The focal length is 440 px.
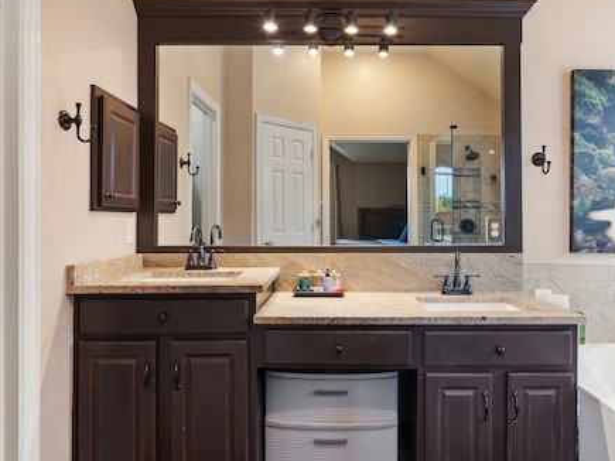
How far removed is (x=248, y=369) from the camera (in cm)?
190

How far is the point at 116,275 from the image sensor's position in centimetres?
220

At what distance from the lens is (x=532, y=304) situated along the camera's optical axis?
2.05 metres

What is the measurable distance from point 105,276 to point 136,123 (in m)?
0.85

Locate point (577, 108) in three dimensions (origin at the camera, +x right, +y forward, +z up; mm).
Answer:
(1496, 2321, 677)

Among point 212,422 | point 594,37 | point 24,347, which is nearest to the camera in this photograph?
point 24,347

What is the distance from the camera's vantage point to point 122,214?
2.33m

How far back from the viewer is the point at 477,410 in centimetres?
183

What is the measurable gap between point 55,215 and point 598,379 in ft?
8.45

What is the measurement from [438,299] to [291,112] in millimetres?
1292

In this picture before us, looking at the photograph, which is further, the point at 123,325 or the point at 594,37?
the point at 594,37

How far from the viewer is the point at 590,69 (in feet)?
7.61

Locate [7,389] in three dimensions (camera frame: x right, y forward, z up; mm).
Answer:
(-1029, 1605, -548)

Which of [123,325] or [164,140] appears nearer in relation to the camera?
[123,325]

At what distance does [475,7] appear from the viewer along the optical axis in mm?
2307

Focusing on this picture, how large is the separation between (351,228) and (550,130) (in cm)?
125

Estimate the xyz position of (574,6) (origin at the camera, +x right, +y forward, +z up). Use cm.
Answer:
(150, 234, 126)

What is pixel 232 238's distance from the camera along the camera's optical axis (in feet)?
8.17

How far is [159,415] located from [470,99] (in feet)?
7.17

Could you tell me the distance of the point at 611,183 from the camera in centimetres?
233

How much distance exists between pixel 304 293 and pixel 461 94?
139 cm

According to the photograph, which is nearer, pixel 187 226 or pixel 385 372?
pixel 385 372

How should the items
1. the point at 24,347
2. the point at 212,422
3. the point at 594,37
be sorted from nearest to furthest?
1. the point at 24,347
2. the point at 212,422
3. the point at 594,37
